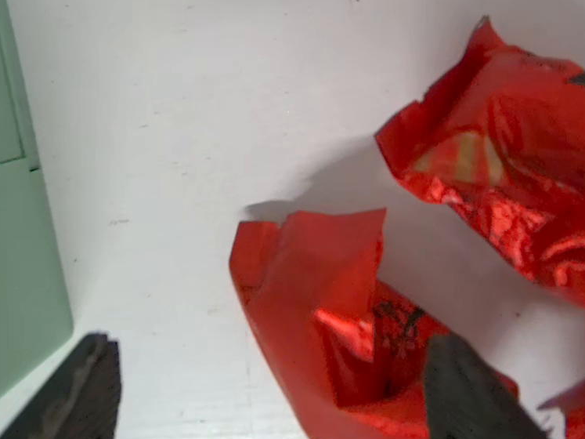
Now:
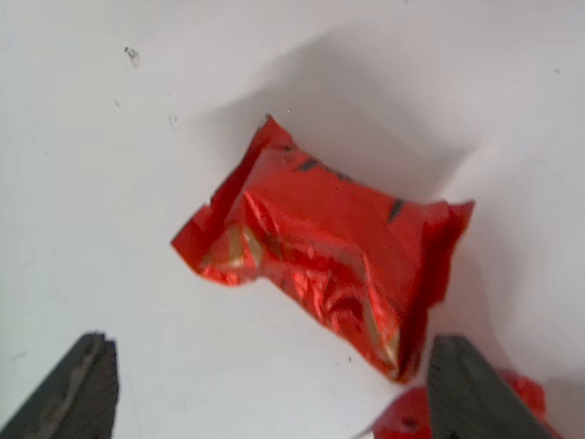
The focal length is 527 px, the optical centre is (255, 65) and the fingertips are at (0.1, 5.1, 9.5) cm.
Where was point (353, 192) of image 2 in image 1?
out of view
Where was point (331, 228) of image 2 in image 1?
out of view
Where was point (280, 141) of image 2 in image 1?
[512, 48]
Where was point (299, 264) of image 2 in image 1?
[528, 195]
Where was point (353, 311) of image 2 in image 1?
out of view
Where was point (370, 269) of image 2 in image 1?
out of view
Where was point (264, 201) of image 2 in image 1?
[516, 112]
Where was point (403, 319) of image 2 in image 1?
out of view
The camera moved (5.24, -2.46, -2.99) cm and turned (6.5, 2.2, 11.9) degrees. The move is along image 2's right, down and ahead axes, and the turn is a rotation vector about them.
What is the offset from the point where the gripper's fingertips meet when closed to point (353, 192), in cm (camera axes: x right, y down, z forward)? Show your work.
Same point in image 1: out of view, so can't triangulate
Depth by eye ≈ 14.2 cm
Right of the camera ≈ 2.6 cm
Down from the camera ≈ 3.2 cm
Offset = (right, down, depth) − fingertips = (2.6, 3.2, 14.2) − (0.1, 5.1, 9.5) = (2.5, -1.9, 4.7) cm
Between the fingers? no
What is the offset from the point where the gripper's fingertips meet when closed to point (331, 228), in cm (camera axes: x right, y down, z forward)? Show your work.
Same point in image 1: out of view, so can't triangulate
Depth by eye ≈ 13.9 cm
Right of the camera ≈ 2.0 cm
Down from the camera ≈ 4.0 cm
Offset = (right, down, depth) − fingertips = (2.0, 4.0, 13.9) − (0.1, 5.1, 9.5) = (1.9, -1.1, 4.4) cm
Between the fingers? no
